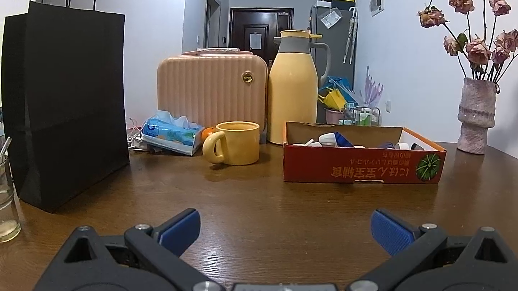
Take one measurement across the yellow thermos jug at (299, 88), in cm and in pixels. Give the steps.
Actual span: about 14.1 cm
Edge pixels: (267, 83), (318, 91)
Span in pixels = sqrt((318 - 267)^2 + (91 - 83)^2) = 52 px
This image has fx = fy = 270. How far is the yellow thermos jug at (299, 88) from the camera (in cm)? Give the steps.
Distance from the camera = focal length * actual span / span in pixels = 270 * 14.1 / 52 = 73.2 cm
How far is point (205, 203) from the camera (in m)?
0.39
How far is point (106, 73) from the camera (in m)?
0.42
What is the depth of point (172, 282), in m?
0.06
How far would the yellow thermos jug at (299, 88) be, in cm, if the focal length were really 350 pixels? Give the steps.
Distance from the camera = focal length * actual span / span in pixels = 350 * 14.1 / 52 = 94.9 cm
